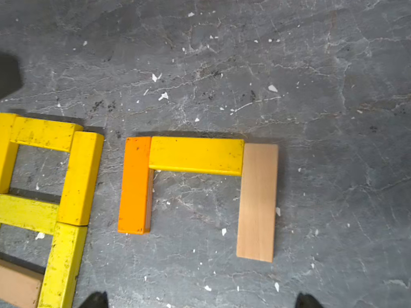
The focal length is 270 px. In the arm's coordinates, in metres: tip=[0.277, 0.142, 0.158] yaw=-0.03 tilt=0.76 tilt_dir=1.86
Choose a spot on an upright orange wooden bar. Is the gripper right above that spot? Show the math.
Upright orange wooden bar: at (134, 184)
Spot straight below the gripper: (254, 259)
Offset right in the image ≈ -0.112 m
Offset up in the image ≈ 0.060 m
Image right, in the arm's axes = (cos(yaw), sin(yaw)) = (cos(-0.03), sin(-0.03)) = (1.000, -0.030)
Image up, in the arm's axes = (-sin(yaw), cos(yaw)) = (0.030, 1.000)
Move = offset right × image right + offset up × image up = -0.112 × (1.000, -0.030) + 0.060 × (0.030, 1.000) = (-0.110, 0.063) m
Target = tip + move = (0.277, 0.142) + (-0.110, 0.063) = (0.167, 0.205) m
Length of the move = √((-0.110)² + 0.063²) = 0.127 m
Lined up (within 0.02 m)? 0.127 ≥ 0.02, so no
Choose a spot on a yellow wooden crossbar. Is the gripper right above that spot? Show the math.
Yellow wooden crossbar: at (196, 155)
Spot straight below the gripper: (254, 259)
Offset right in the image ≈ -0.049 m
Offset up in the image ≈ 0.083 m
Image right, in the arm's axes = (cos(yaw), sin(yaw)) = (cos(-0.03), sin(-0.03)) = (1.000, -0.030)
Image up, in the arm's axes = (-sin(yaw), cos(yaw)) = (0.030, 1.000)
Move = offset right × image right + offset up × image up = -0.049 × (1.000, -0.030) + 0.083 × (0.030, 1.000) = (-0.047, 0.084) m
Target = tip + move = (0.277, 0.142) + (-0.047, 0.084) = (0.230, 0.226) m
Length of the move = √((-0.047)² + 0.084²) = 0.096 m
Lined up (within 0.02 m)? 0.096 ≥ 0.02, so no
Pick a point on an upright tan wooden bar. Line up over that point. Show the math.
Upright tan wooden bar: at (256, 201)
Spot straight below the gripper: (254, 259)
Offset right in the image ≈ 0.004 m
Offset up in the image ≈ 0.043 m
Image right, in the arm's axes = (cos(yaw), sin(yaw)) = (cos(-0.03), sin(-0.03)) = (1.000, -0.030)
Image up, in the arm's axes = (-sin(yaw), cos(yaw)) = (0.030, 1.000)
Move = offset right × image right + offset up × image up = 0.004 × (1.000, -0.030) + 0.043 × (0.030, 1.000) = (0.005, 0.043) m
Target = tip + move = (0.277, 0.142) + (0.005, 0.043) = (0.282, 0.185) m
Length of the move = √(0.005² + 0.043²) = 0.043 m
Lined up before moving (within 0.02 m)? 0.043 ≥ 0.02, so no
